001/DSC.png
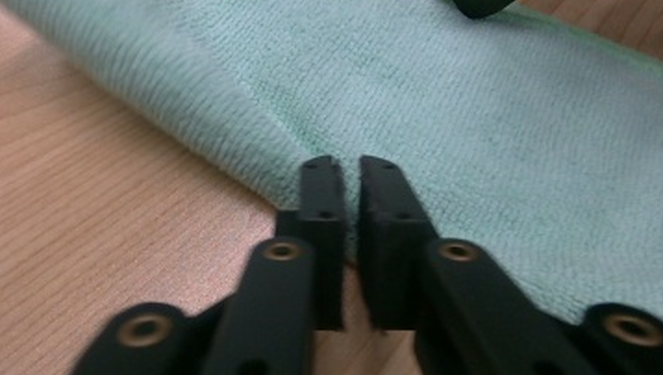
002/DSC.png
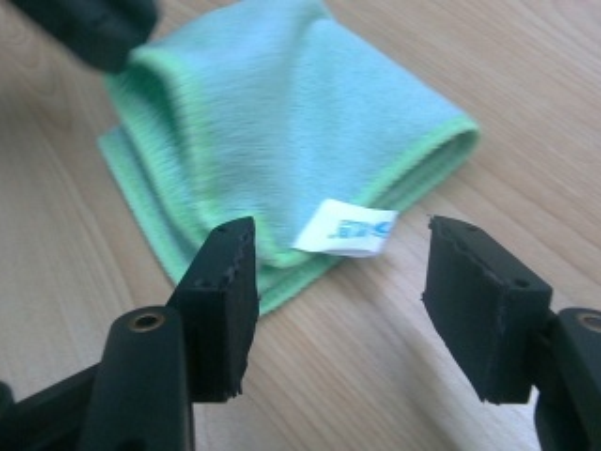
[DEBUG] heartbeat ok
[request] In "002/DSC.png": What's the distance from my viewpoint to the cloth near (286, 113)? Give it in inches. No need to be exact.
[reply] 6 inches
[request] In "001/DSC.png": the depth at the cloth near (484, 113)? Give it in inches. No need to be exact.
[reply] 5 inches
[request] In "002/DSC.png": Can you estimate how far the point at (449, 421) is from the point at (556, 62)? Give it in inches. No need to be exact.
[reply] 6 inches
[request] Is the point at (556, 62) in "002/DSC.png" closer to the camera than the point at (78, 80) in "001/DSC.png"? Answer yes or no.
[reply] no
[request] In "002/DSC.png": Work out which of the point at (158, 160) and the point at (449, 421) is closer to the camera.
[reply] the point at (449, 421)
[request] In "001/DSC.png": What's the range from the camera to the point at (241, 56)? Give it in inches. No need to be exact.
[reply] 5 inches
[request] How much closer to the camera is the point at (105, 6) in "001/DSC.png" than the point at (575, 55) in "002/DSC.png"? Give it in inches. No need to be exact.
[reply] 3 inches
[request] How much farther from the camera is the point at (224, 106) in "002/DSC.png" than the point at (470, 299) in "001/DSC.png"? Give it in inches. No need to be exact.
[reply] 4 inches
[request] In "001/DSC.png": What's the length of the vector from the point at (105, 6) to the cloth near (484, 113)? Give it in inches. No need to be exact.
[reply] 4 inches
